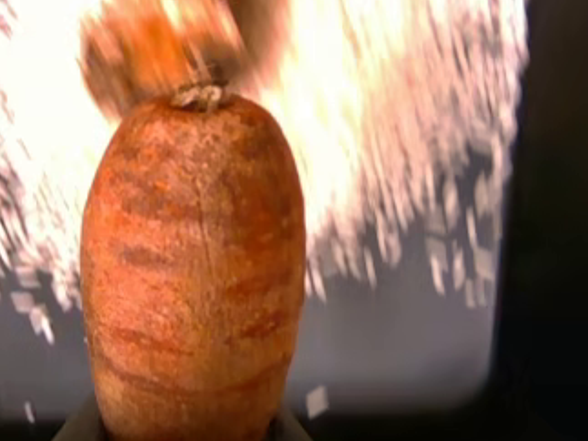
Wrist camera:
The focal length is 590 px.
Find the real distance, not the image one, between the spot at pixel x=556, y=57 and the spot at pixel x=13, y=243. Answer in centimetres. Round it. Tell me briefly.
From the spot at pixel x=556, y=57 to the spot at pixel x=13, y=243 it is 14 cm.
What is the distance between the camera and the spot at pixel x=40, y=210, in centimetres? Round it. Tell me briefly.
The spot at pixel x=40, y=210 is at a depth of 15 cm.
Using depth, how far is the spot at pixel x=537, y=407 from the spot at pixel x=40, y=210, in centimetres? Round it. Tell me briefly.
Straight-line distance, the spot at pixel x=537, y=407 to the spot at pixel x=40, y=210: 14 cm.
